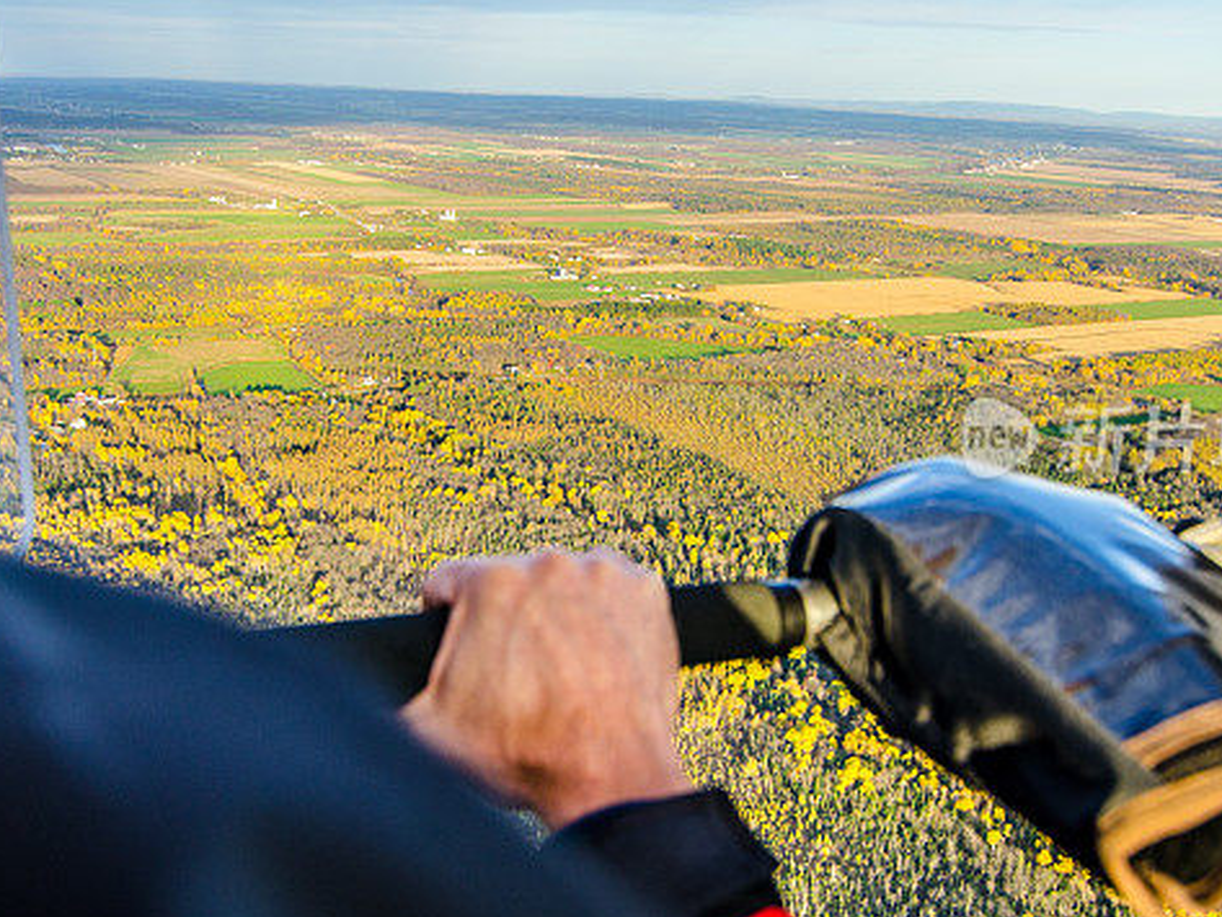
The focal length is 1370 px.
Operator: distance camera the black padded grip @ (696, 631)
Measure in cm. Number only.
Robot: 49.9
